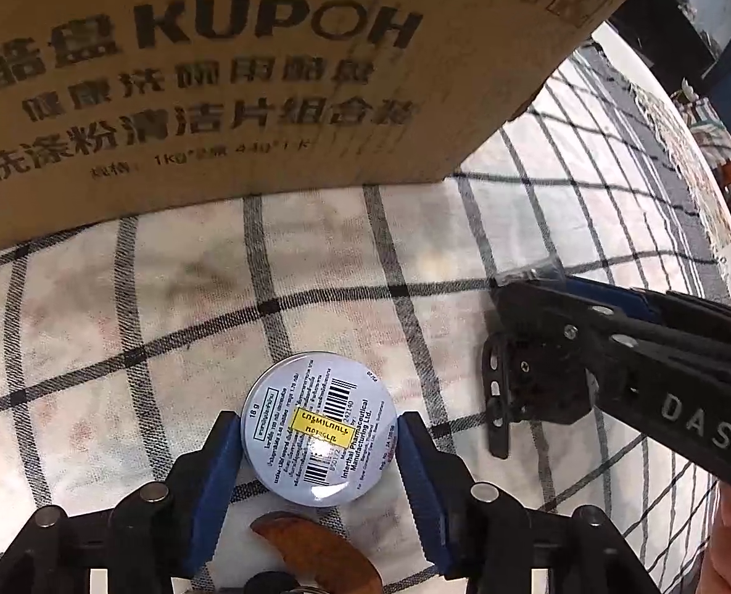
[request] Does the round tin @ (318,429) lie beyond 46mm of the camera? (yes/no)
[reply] Yes.
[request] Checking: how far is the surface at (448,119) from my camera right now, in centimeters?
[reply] Around 12.3cm.
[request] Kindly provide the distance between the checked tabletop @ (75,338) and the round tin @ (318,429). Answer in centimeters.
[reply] That's roughly 9.3cm.
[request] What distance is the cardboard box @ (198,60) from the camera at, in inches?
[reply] The cardboard box @ (198,60) sits about 2.7in away.
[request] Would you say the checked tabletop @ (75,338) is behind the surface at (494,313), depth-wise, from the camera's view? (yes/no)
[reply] No.
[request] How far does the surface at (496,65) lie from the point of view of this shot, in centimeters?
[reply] Approximately 9.5cm.
